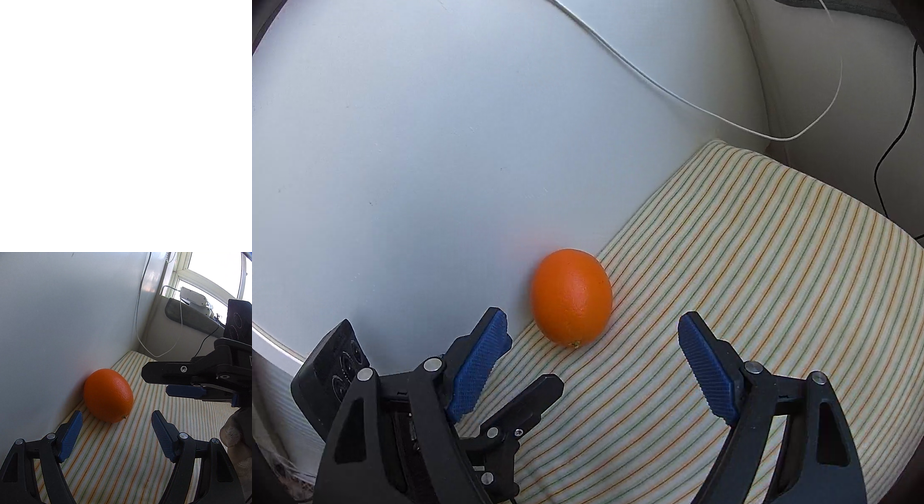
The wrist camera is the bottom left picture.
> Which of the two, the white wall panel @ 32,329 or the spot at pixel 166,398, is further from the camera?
spot at pixel 166,398
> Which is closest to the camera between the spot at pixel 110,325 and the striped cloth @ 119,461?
striped cloth @ 119,461
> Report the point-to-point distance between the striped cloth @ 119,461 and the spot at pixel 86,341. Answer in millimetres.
141
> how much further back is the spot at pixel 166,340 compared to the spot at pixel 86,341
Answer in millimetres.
318
